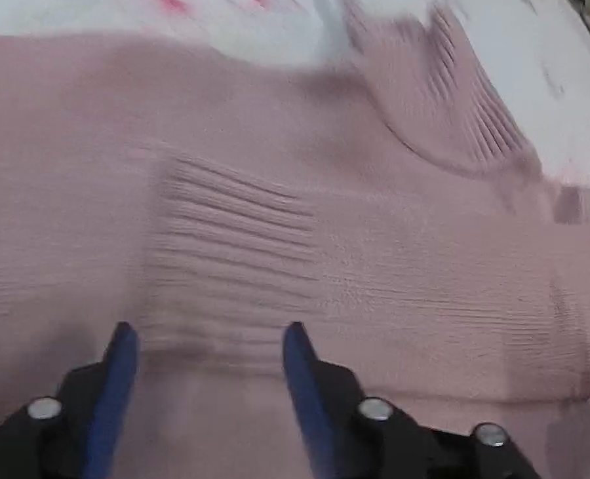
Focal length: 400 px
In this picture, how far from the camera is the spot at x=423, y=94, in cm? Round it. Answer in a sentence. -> Along the camera's viewing axis, the spot at x=423, y=94 is 27 centimetres out.
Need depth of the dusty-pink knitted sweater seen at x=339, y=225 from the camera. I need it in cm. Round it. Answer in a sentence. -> In camera coordinates, the dusty-pink knitted sweater seen at x=339, y=225 has a depth of 20 centimetres.
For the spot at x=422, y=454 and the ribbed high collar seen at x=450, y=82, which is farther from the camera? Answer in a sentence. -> Out of the spot at x=422, y=454 and the ribbed high collar seen at x=450, y=82, the one further from the camera is the ribbed high collar seen at x=450, y=82.
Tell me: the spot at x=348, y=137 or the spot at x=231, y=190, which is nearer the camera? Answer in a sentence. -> Depth-wise, of the spot at x=348, y=137 and the spot at x=231, y=190, the nearer is the spot at x=231, y=190.
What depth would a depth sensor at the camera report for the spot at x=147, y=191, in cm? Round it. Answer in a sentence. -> The estimated depth of the spot at x=147, y=191 from the camera is 16 centimetres.
